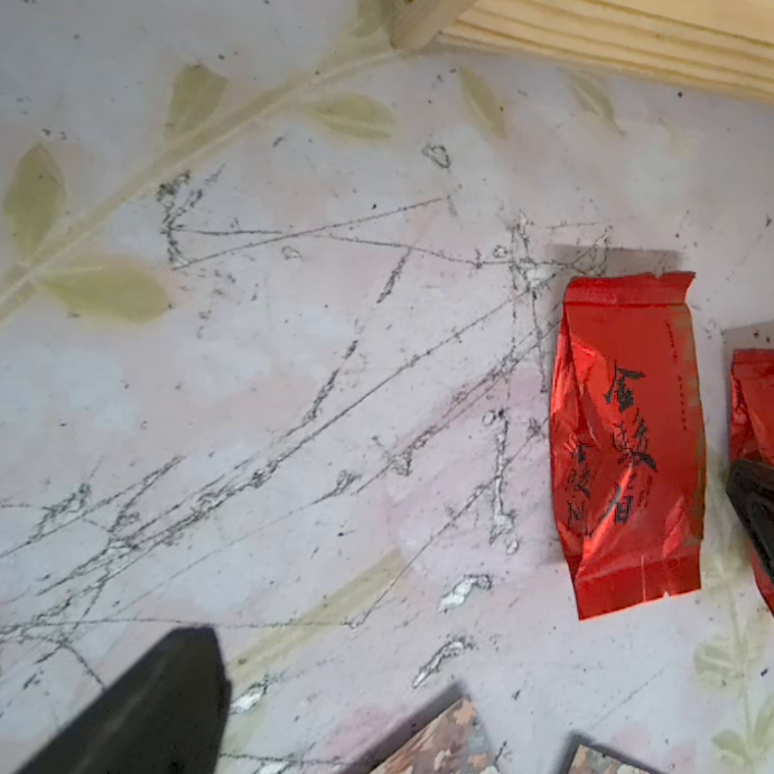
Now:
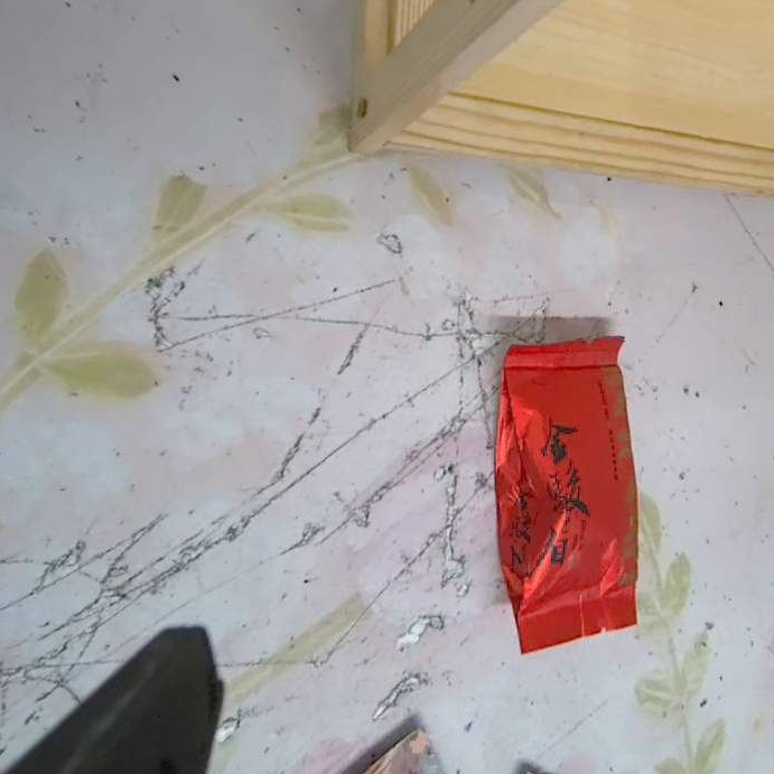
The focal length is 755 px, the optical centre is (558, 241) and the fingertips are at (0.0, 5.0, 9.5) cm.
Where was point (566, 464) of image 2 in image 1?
[633, 412]
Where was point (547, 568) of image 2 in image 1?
[609, 526]
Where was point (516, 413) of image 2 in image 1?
[577, 354]
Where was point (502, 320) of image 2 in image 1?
[560, 249]
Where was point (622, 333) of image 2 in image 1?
[691, 268]
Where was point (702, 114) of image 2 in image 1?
out of view
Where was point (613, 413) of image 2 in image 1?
[681, 358]
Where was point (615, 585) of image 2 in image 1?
[679, 546]
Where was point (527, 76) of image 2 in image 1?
out of view
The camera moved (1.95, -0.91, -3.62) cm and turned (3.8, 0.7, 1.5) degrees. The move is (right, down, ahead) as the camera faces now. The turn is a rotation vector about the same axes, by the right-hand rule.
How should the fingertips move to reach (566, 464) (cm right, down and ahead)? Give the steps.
Same point in image 1: (633, 412)
Lens distortion: small
With the camera's turn undone = (633, 412) rotated by (-3.8, -0.7, -1.5) degrees = (630, 463)
Parallax in x = 630 - 566 = 64 px
Pixels from centre = 630 - 558 = 72 px
Depth = (focal length × move right - pixels from centre × move ahead) / parallax = (755 × 1.95 - 72 × (-3.62)) / 64 = (1472.25 - (-260.64)) / 64 = 1732.89 / 64 = 27.1 cm
Right of the camera ≈ 0.3 cm
Down from the camera ≈ 7.5 cm
Offset = (right, down, depth) - fingertips = (0.3, 7.5, 27.1) - (0.0, 5.0, 9.5) = (0.3, 2.5, 17.6) cm
If I closed now, would that point be between the fingertips? no
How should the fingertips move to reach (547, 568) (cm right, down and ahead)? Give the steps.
Same point in image 1: (609, 526)
Lens distortion: small
With the camera's turn undone = (609, 526) rotated by (-3.8, -0.7, -1.5) degrees = (609, 583)
Parallax in x = 609 - 547 = 62 px
Pixels from centre = 609 - 558 = 51 px
Depth = (focal length × move right - pixels from centre × move ahead) / parallax = (755 × 1.95 - 51 × (-3.62)) / 62 = (1472.25 - (-184.62)) / 62 = 1656.87 / 62 = 26.7 cm
Right of the camera ≈ -0.4 cm
Down from the camera ≈ 10.9 cm
Offset = (right, down, depth) - fingertips = (-0.4, 10.9, 26.7) - (0.0, 5.0, 9.5) = (-0.4, 5.9, 17.2) cm
If I closed now, would that point be between the fingertips? no
